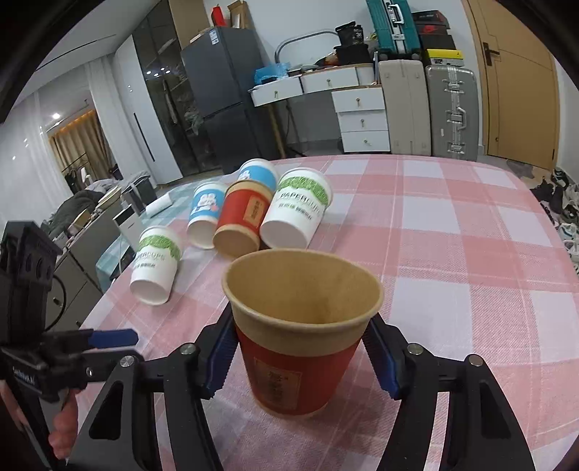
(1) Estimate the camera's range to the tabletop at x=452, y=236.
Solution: The range from the camera to the tabletop at x=452, y=236 is 20.6 centimetres.
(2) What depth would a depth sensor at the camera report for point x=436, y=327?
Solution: The camera's distance to point x=436, y=327 comes out to 14.3 centimetres.
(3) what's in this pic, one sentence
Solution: A hand-held gripper has its black fingers around a red and tan cup over a table with a pink checked cloth, with more cups lying and standing farther back.
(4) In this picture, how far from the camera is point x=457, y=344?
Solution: Point x=457, y=344 appears at a camera distance of 12.6 centimetres.
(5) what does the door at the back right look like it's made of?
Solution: Wood, by the look of it
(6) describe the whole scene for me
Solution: It's an indoor room with a table covered in a pink checked cloth, where a black gripper is closing on a red and tan cup and several green, blue and red cups sit toward the far left. Behind the table are white drawers, suitcases, a dark fridge-like cabinet and a wooden door. On the left there's a counter with clutter and a curtained window.
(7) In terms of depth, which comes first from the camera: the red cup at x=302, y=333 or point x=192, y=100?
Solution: Between point x=192, y=100 and the red cup at x=302, y=333, the nearer to the camera turns out to be the red cup at x=302, y=333.
